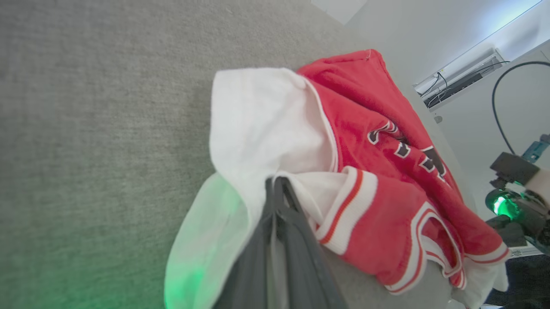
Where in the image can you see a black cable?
(494,112)

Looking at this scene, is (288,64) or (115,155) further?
(288,64)

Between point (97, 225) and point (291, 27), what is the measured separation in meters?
0.21

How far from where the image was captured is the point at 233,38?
14.5cm

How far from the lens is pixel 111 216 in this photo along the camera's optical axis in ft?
0.23

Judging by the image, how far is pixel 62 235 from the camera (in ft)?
0.20

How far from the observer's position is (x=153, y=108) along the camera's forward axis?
9.2cm

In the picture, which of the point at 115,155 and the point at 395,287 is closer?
the point at 115,155

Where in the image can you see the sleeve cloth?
(258,124)

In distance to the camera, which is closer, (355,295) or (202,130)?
(202,130)

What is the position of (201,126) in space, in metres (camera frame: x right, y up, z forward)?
(-0.034, 0.010, 0.101)

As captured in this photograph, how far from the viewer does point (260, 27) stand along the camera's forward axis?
0.568 ft

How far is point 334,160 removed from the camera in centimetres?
12.7

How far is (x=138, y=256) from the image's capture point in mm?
70

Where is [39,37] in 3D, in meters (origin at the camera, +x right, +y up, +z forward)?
(-0.093, 0.044, 0.079)

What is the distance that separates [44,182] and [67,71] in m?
0.04

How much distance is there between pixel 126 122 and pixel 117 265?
2.04 inches

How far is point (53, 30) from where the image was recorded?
8.3cm

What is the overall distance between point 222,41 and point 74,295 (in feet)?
0.46
